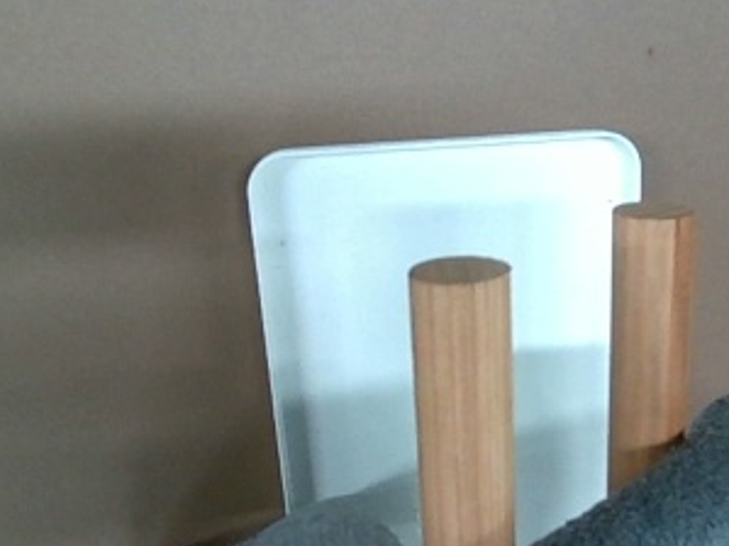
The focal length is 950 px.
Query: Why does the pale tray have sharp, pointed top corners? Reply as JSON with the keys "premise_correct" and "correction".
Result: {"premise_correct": false, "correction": "The tray's top corners are rounded, not sharp or pointed."}
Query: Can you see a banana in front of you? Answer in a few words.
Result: No, there's no banana.
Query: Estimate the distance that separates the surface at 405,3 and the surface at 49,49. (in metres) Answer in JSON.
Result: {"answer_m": 0.088}
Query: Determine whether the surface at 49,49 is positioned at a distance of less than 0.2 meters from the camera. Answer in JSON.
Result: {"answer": false}
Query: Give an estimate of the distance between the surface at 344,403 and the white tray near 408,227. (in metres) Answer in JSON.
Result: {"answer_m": 0.054}
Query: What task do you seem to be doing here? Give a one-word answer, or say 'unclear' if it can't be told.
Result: Unclear
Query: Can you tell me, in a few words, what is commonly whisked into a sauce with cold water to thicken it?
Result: Cornstarch (cornflour)
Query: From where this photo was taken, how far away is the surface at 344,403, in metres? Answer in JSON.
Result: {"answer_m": 0.270}
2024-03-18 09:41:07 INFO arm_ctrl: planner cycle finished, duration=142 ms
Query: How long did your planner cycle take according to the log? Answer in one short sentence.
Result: The planner cycle took 142 ms.
